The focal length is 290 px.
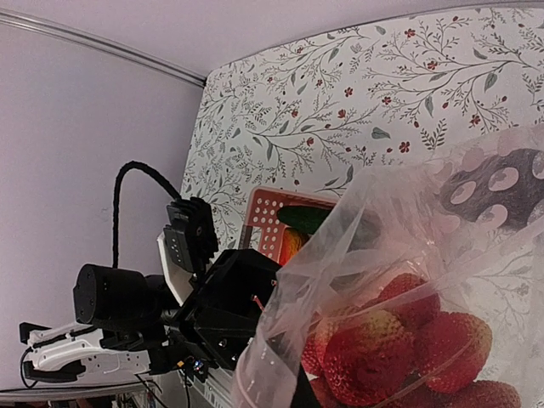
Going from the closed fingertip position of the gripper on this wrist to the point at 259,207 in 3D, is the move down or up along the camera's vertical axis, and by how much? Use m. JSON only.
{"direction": "up", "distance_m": 0.044}

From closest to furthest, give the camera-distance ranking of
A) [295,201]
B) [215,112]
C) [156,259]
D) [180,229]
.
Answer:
1. [180,229]
2. [295,201]
3. [215,112]
4. [156,259]

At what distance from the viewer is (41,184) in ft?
1.875

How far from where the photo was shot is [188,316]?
20.8cm

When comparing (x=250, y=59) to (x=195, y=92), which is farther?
(x=195, y=92)

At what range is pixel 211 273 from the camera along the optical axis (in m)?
0.238

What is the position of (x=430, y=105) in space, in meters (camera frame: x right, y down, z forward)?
(0.217, -0.134, 0.345)

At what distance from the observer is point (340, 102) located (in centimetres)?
45.5

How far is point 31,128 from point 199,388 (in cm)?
79.1

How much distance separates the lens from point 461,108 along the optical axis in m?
0.312

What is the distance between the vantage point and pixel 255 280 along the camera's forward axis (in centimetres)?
24.9

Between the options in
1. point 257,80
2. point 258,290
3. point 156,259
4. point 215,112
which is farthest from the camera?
point 156,259

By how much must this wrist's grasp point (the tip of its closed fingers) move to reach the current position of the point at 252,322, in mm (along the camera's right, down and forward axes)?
(-17, 34, 104)

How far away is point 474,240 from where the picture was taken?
0.862ft

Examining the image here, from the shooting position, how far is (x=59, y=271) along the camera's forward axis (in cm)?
61.7

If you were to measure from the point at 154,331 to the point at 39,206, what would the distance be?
562 millimetres

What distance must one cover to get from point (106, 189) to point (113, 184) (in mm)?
24

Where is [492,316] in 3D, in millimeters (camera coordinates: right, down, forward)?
(256, 133, 253)

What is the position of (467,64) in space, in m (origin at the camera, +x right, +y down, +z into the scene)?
(0.267, -0.190, 0.304)

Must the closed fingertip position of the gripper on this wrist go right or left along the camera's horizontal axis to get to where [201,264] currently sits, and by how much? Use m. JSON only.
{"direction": "left", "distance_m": 0.058}

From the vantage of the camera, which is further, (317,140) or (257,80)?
(257,80)

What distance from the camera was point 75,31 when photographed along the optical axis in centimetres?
54.9

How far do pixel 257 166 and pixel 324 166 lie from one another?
0.162m

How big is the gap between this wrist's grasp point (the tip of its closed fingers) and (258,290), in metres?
0.162

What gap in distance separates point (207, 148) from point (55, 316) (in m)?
0.644

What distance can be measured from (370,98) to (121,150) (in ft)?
2.122

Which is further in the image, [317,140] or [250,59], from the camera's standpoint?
[250,59]
